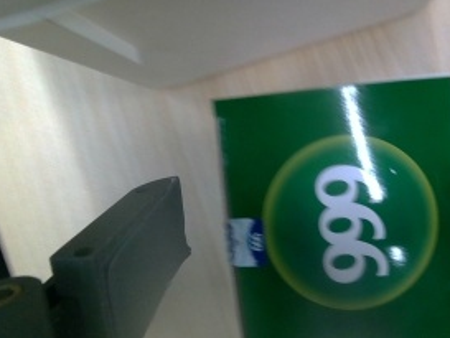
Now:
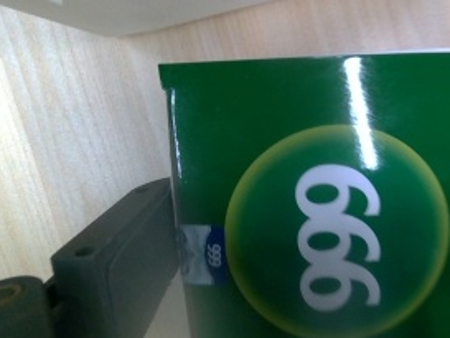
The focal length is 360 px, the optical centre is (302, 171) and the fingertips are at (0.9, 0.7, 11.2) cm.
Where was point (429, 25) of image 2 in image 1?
[412, 63]
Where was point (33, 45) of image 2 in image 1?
[91, 100]
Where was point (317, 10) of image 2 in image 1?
[320, 57]
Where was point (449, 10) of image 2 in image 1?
[427, 51]
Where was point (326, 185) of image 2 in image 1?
[338, 181]
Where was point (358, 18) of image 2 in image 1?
[354, 61]
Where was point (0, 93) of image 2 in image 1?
[62, 140]
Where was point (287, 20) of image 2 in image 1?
[296, 66]
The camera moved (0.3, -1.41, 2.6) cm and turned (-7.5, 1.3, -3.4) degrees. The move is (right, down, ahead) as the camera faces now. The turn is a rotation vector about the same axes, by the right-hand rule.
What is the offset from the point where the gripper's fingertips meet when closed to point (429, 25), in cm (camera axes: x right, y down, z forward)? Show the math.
Match in image 1: (412, 63)
Lens distortion: small
Without the rotation = (412, 63) rotated by (7.5, -1.3, 3.4) degrees = (416, 17)
Disparity in x = 416 - 429 = -13 px
Pixels from centre = 416 - 302 = 114 px
Depth = (focal length * move right - pixels from centre * move ahead) / disparity = (360 * 0.3 - 114 * 2.6) / (-13) = (108 - 296.4) / (-13) = -188.4 / (-13) = 14.5 cm
Right of the camera = (x - centre x) * depth / focal length = (429 - 302) * 14.5 / 360 = 5.1 cm
Down from the camera = (y - centre y) * depth / focal length = (25 - 171) * 14.5 / 360 = -5.9 cm
From the fingertips = (right, down, depth) - fingertips = (5.1, -5.9, 14.5) - (0.9, 0.7, 11.2) = (4.2, -6.6, 3.3) cm
Between the fingers? no
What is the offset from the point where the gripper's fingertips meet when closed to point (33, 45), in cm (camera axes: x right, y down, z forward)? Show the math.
Match in image 1: (91, 100)
Lens distortion: small
Without the rotation = (91, 100) rotated by (7.5, -1.3, 3.4) degrees = (78, 35)
Disparity in x = 78 - 33 = 45 px
Pixels from centre = 78 - 302 = -224 px
Depth = (focal length * move right - pixels from centre * move ahead) / disparity = (360 * 0.3 - (-224) * 2.6) / 45 = (108 - (-582.4)) / 45 = 690.4 / 45 = 15.3 cm
Right of the camera ≈ -11.6 cm
Down from the camera ≈ -5.4 cm
From the fingertips = (right, down, depth) - fingertips = (-11.6, -5.4, 15.3) - (0.9, 0.7, 11.2) = (-12.5, -6.1, 4.1) cm
Between the fingers? no
